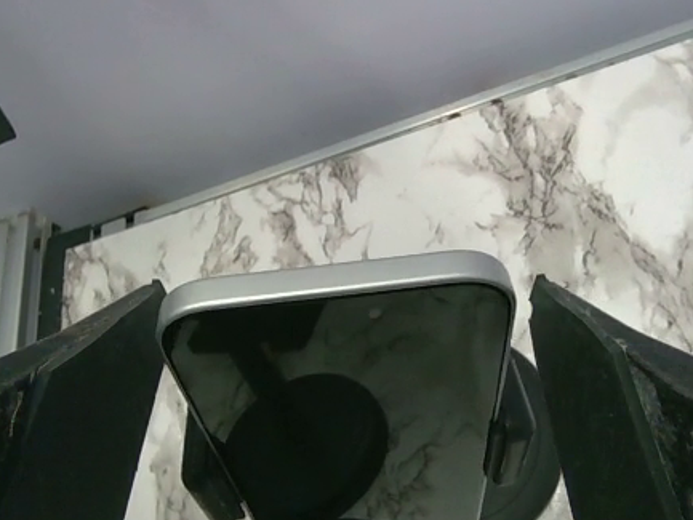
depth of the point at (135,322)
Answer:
13.1 cm
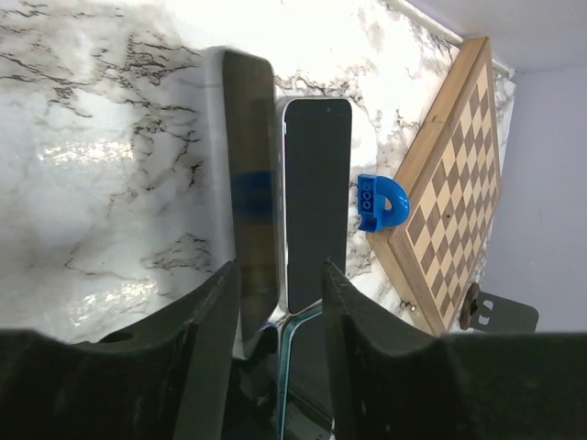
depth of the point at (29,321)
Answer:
13.7 cm
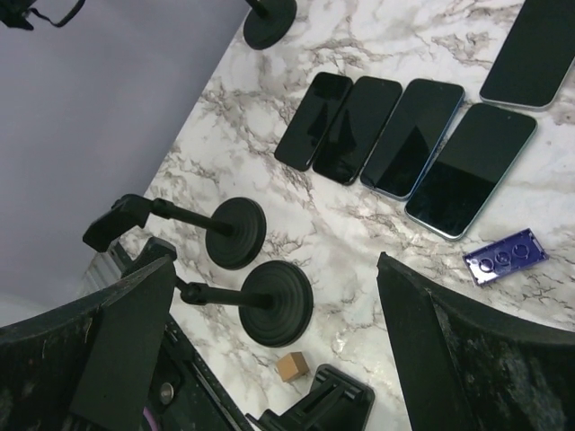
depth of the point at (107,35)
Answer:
59.4 cm
